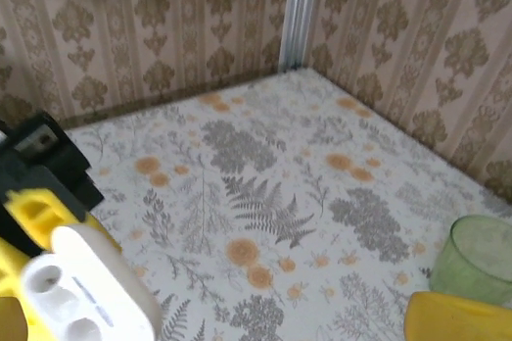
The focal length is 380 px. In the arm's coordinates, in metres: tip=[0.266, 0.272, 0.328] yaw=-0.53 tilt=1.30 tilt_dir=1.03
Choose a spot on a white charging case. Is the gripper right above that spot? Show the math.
White charging case: at (83, 290)
Going straight down, the gripper lands: below the picture
Offset right in the picture ≈ -0.051 m
Offset up in the picture ≈ 0.036 m
Picture right, in the arm's axes = (cos(yaw), sin(yaw)) = (cos(-0.53), sin(-0.53)) = (0.863, -0.506)
Picture up, in the arm's axes = (-sin(yaw), cos(yaw)) = (0.506, 0.863)
Move = offset right · picture right + offset up · picture up = -0.051 · (0.863, -0.506) + 0.036 · (0.506, 0.863) = (-0.026, 0.057) m
Goal = tip + move = (0.266, 0.272) + (-0.026, 0.057) = (0.240, 0.329) m
Length of the move = √((-0.026)² + 0.057²) = 0.063 m
Lined up (within 0.02 m)? 0.063 ≥ 0.02, so no
